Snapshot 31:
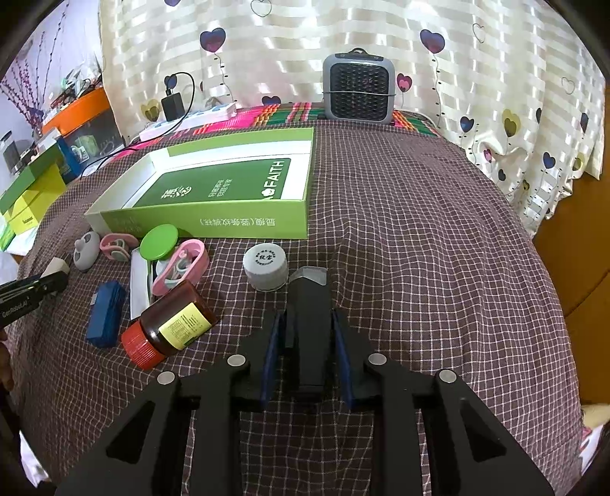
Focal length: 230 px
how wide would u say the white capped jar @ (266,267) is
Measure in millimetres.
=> 26 mm or so.
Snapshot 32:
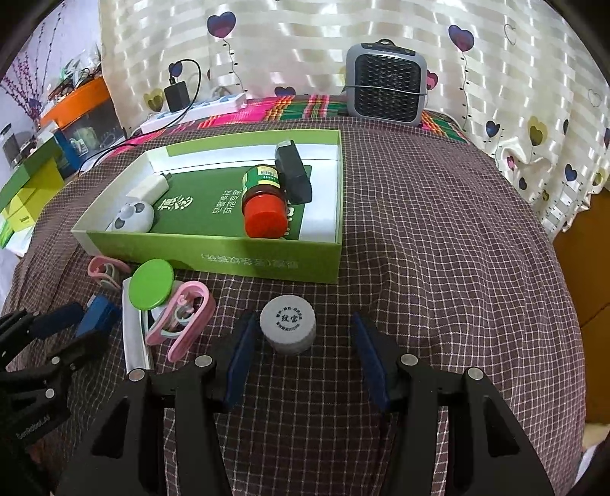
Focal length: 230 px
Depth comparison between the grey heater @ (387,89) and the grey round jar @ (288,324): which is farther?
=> The grey heater is more distant.
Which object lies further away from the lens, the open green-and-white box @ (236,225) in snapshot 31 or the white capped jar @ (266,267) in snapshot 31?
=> The open green-and-white box, by depth.
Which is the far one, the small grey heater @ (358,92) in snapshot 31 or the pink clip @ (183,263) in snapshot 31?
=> That's the small grey heater.
